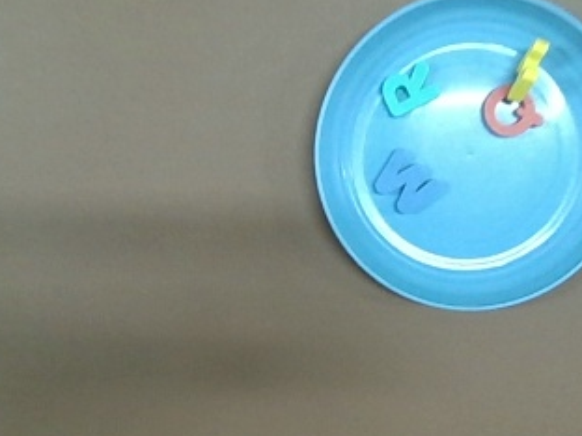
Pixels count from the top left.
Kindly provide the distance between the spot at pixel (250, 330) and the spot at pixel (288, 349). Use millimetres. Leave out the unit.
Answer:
29
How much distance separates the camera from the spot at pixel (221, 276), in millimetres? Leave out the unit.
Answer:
498
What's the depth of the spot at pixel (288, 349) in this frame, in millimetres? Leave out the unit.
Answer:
498
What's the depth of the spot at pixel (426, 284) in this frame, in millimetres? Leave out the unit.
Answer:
464
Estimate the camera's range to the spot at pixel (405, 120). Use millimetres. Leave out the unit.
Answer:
465
